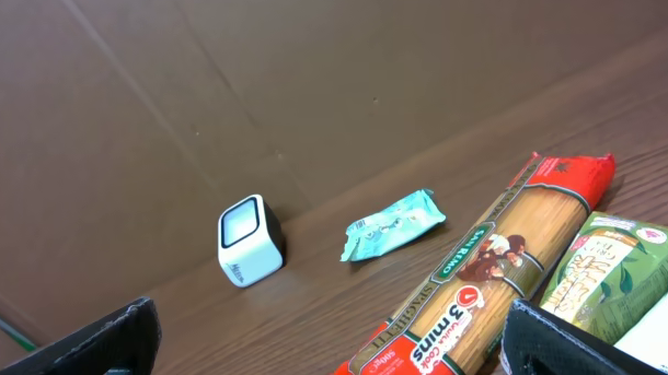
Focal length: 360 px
1. Distance of the spot at pixel x=198, y=166 from the lens? Report lengths in inches.
The distance between the camera and the spot at pixel x=198, y=166 comes out to 26.1 inches.
2. Need depth of the spot at pixel x=227, y=344 from the camera. Report lengths in inches.
Along the camera's viewing axis, the spot at pixel x=227, y=344 is 17.7 inches out.
3. Let me know the depth of the spot at pixel x=343, y=194. Report lengths in inches.
The picture puts the spot at pixel x=343, y=194 at a depth of 25.8 inches.
4. Can you tell how far the spot at pixel x=583, y=180 is from the camera? Report lengths in inches.
From the viewpoint of this photo, the spot at pixel x=583, y=180 is 12.3 inches away.
5. So how much further back is the spot at pixel x=48, y=301 than the spot at pixel x=280, y=10, then? Report lengths in inches.
From the camera, the spot at pixel x=48, y=301 is more distant than the spot at pixel x=280, y=10 by 10.7 inches.
6. Report the depth value at the spot at pixel x=206, y=241. Report lengths in inches.
The z-distance from the camera to the spot at pixel x=206, y=241 is 28.7 inches.
7. The spot at pixel x=343, y=194 is how far from the spot at pixel x=48, y=301? Report lengths in inches.
Straight-line distance, the spot at pixel x=48, y=301 to the spot at pixel x=343, y=194: 29.5 inches.
8. What's the distance between the spot at pixel x=280, y=10 and the spot at pixel x=227, y=344? Report lengths in inches.
As the crow flies, the spot at pixel x=280, y=10 to the spot at pixel x=227, y=344 is 19.2 inches.
